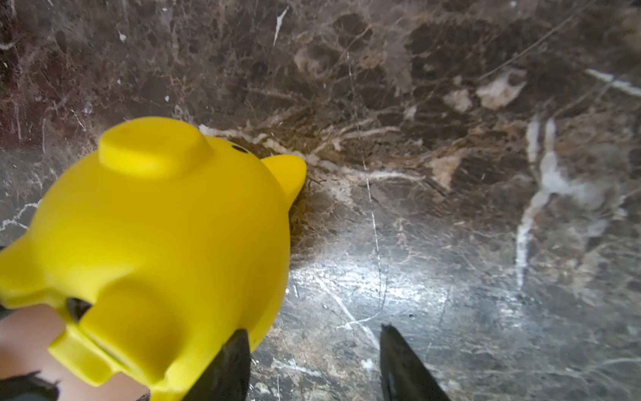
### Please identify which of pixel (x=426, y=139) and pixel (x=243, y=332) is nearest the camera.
pixel (x=243, y=332)

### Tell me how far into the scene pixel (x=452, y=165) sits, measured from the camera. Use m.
around 0.120 m

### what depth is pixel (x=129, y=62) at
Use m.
around 0.187 m

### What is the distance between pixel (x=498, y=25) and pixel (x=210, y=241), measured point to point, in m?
around 0.134 m

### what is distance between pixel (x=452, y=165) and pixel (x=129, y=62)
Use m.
around 0.231 m

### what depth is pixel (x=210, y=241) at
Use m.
around 0.087 m

